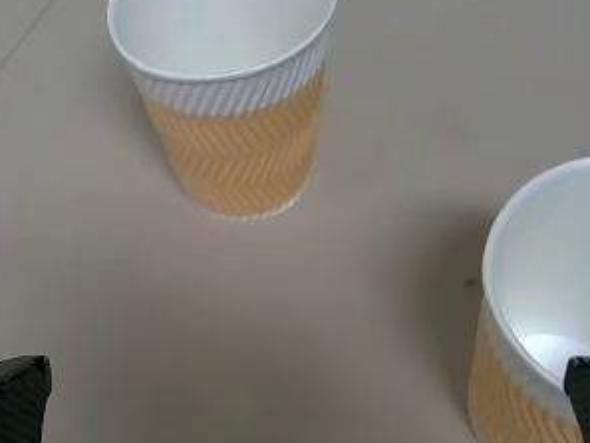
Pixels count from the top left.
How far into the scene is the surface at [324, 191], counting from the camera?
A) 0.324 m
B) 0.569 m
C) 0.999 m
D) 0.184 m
A
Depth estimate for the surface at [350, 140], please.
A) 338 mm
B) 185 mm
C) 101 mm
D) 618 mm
A
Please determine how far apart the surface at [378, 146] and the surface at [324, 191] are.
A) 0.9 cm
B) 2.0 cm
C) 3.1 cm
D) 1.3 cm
C
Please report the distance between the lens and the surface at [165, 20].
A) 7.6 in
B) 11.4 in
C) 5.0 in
B
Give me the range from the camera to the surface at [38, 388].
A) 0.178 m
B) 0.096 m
B
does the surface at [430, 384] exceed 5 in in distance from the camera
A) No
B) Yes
B
